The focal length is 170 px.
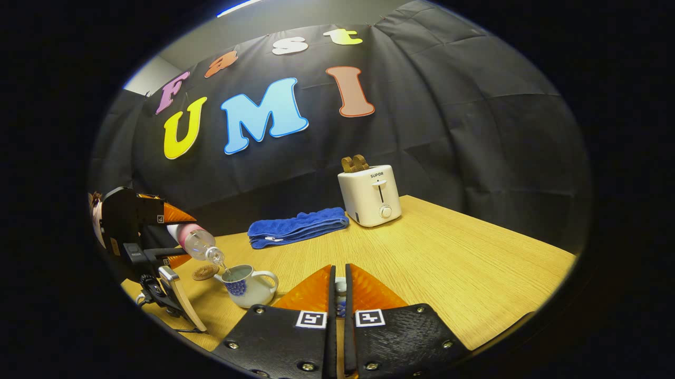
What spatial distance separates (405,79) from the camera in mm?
587

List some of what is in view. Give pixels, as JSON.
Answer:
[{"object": "teapot lid", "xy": [340, 287]}]

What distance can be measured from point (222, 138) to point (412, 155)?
84.8cm

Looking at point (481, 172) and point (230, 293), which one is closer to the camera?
point (230, 293)

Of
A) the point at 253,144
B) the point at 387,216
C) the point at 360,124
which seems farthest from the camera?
the point at 360,124

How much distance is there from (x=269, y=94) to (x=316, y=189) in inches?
21.19

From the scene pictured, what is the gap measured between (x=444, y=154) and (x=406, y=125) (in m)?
0.224

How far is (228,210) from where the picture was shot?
622 mm

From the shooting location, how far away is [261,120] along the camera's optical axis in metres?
0.588

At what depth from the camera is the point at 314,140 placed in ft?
2.081

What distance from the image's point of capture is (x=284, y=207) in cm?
65.6

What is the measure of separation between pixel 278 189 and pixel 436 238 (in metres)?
0.575

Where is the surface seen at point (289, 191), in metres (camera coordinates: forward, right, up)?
(0.648, -0.196, 0.013)

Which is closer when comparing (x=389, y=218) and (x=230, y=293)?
(x=230, y=293)

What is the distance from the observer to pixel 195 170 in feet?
1.860

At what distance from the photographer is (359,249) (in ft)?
1.091

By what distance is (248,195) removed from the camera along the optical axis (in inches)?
24.63

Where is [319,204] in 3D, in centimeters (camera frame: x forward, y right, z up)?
(67.5, -7.6, -4.7)
